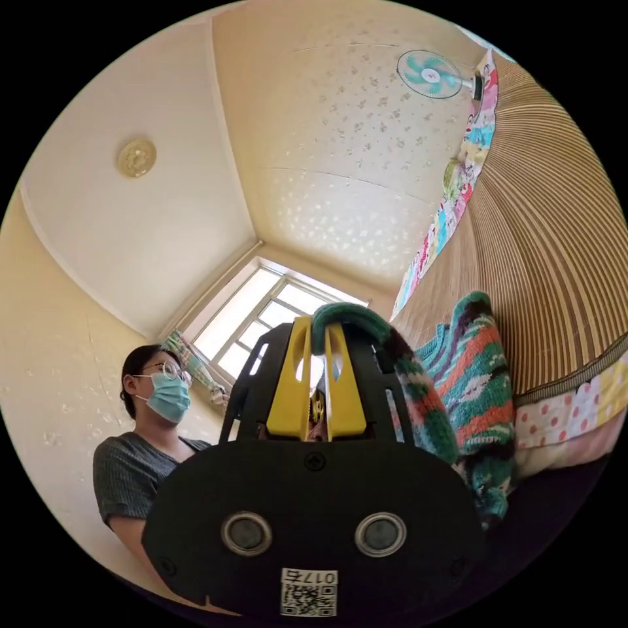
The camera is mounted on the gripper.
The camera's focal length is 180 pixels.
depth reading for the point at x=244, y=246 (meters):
2.73
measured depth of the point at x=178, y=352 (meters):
1.89
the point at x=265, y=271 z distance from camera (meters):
2.90
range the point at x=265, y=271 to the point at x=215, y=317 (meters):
1.10
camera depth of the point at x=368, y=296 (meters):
2.20
